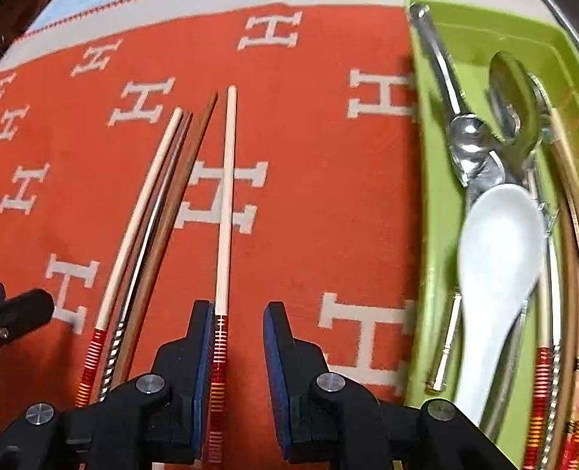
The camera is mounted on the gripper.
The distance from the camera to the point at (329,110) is 0.214 meters.
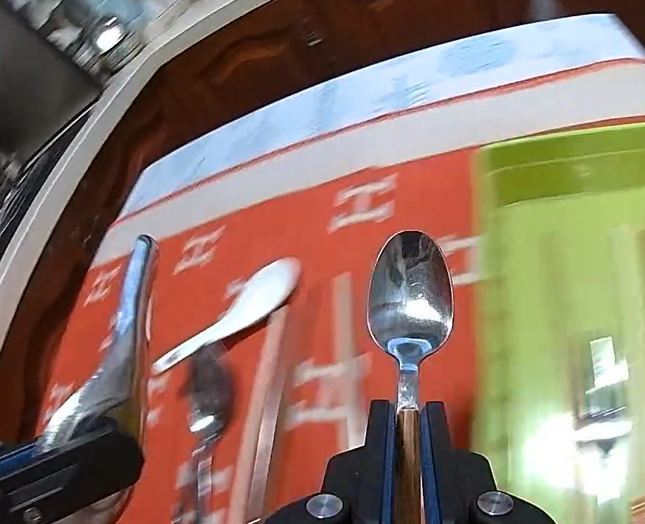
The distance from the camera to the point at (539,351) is 0.207 meters.
